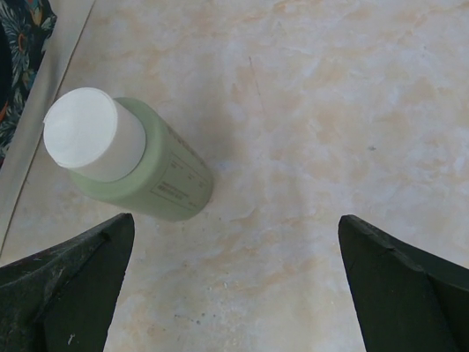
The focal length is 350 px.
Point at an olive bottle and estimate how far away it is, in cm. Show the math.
Location: (152, 173)
Endpoints: (88, 195), (163, 121)
Size in the image = sqrt((163 - 88)^2 + (195 - 121)^2) = 105 px
True size: about 6.5 cm
Depth = focal length * true size / size in the image = 350 * 6.5 / 105 = 21.7 cm
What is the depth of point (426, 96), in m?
0.317
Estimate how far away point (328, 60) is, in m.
0.341
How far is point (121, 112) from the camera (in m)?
0.190
